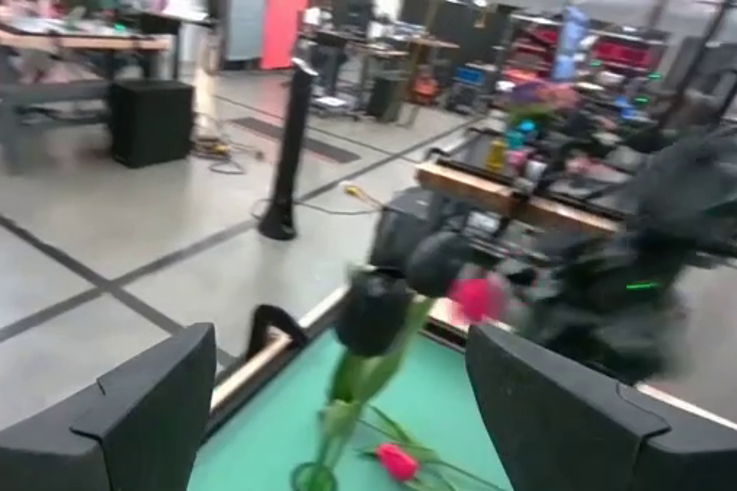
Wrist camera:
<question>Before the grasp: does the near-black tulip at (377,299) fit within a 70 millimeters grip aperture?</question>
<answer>Yes</answer>
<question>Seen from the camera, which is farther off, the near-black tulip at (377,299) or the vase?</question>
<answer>vase</answer>
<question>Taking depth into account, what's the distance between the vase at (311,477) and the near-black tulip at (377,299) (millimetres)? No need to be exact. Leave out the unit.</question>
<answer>210</answer>
